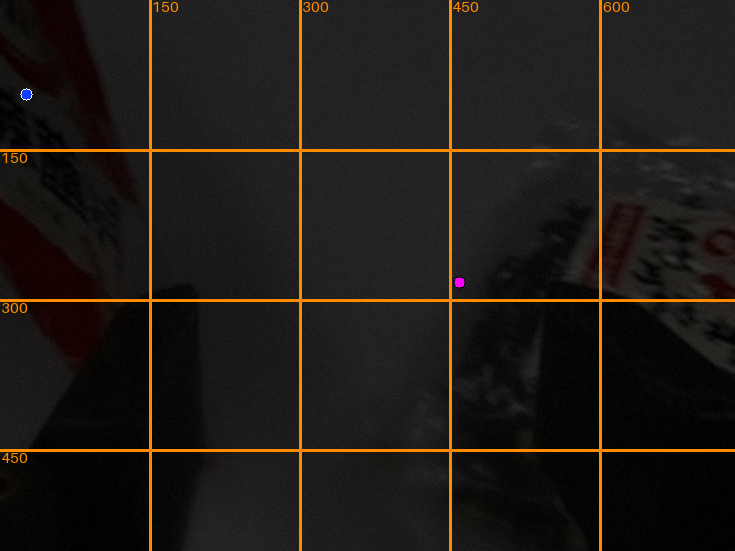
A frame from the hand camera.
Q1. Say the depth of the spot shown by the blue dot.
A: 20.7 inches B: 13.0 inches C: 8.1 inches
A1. C

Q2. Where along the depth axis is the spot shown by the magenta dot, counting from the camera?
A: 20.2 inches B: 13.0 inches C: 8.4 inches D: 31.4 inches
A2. B

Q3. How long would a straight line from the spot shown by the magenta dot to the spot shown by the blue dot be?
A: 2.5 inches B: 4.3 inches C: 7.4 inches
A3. C

